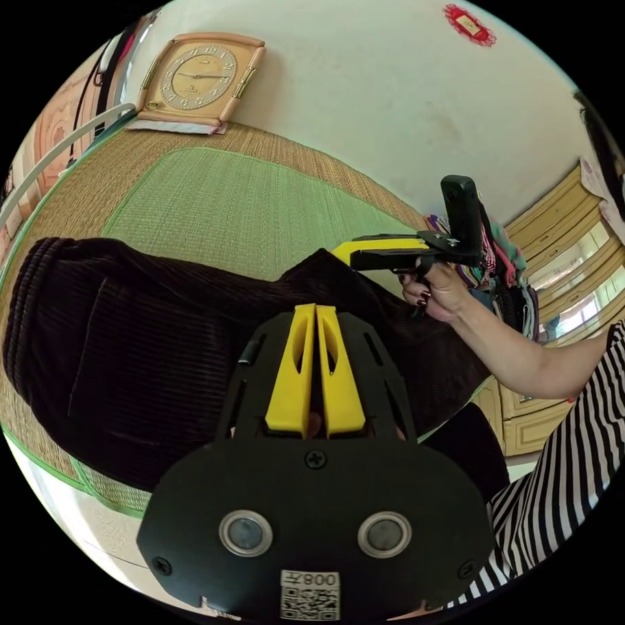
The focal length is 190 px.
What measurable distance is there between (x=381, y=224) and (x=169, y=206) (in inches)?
31.51

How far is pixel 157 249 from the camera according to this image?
0.308 meters

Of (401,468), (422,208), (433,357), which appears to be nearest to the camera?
(401,468)

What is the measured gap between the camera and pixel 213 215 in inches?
15.76

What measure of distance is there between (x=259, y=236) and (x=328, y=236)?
8.72 inches

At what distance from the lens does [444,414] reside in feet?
1.459

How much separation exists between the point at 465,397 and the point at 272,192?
3.238 ft

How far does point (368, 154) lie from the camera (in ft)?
2.869

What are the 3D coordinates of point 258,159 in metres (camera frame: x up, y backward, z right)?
(0.569, -0.574, -0.202)

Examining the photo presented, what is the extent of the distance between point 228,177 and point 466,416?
1.158 metres

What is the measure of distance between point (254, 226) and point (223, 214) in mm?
85

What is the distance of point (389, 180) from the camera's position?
40.88 inches

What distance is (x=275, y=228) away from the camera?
474 millimetres

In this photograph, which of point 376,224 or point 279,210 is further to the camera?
point 376,224

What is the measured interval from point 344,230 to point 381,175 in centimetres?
79.2

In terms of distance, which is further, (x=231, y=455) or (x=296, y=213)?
(x=296, y=213)

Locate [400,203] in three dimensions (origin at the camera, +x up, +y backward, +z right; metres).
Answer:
(0.738, -1.106, 0.587)

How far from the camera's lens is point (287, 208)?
52.8cm

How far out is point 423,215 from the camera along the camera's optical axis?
4.273 feet

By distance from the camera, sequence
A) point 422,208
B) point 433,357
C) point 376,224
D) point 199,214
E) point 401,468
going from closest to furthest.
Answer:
point 401,468 < point 199,214 < point 433,357 < point 376,224 < point 422,208

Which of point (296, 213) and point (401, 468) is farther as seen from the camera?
point (296, 213)

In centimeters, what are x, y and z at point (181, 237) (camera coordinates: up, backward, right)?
(16.2, -34.3, -28.2)

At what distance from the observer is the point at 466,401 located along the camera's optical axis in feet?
1.785
